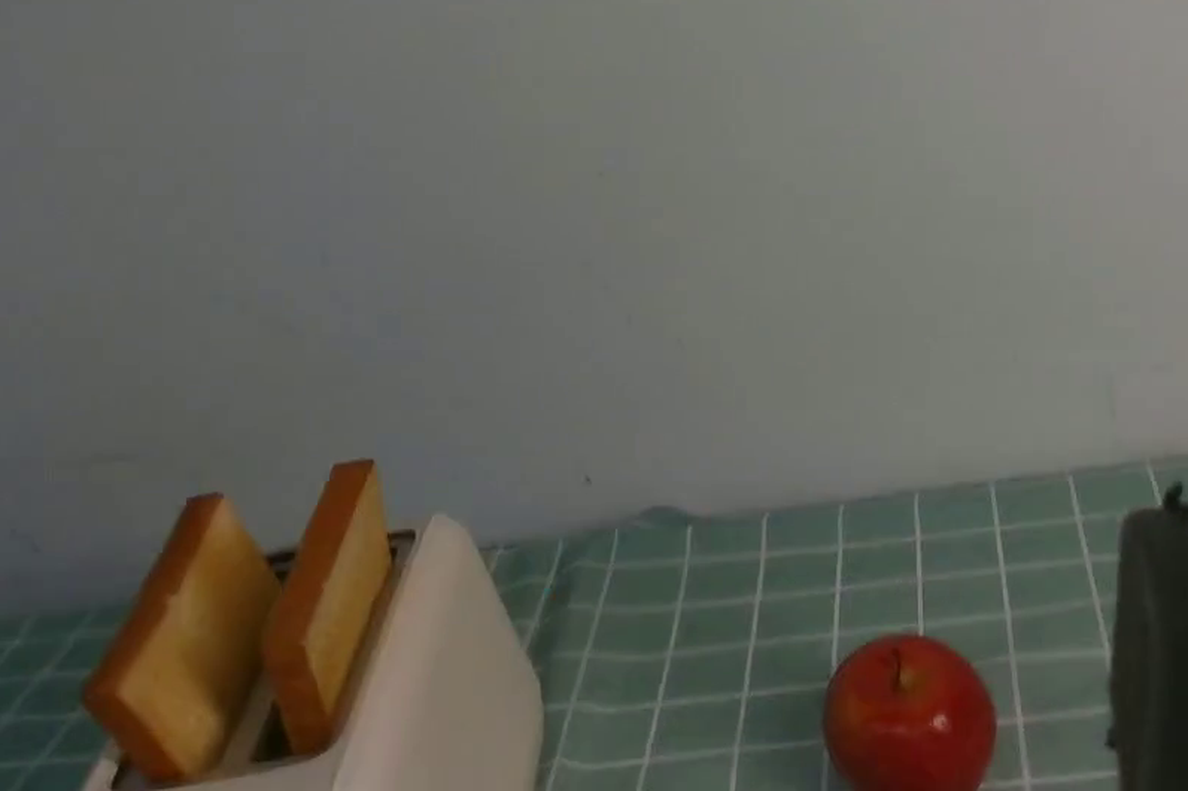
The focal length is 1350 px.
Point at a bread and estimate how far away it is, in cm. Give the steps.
Location: (337, 577)
Endpoints: (285, 730), (372, 463)
Size in pixels = √((372 − 285)² + (730 − 463)²) = 281 px
True size ≈ 12.2 cm
Distance from the camera = focal length × true size / size in pixels = 1350 × 12.2 / 281 = 58.6 cm
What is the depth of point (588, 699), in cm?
73.8
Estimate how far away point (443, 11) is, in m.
0.684
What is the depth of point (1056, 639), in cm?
70.0
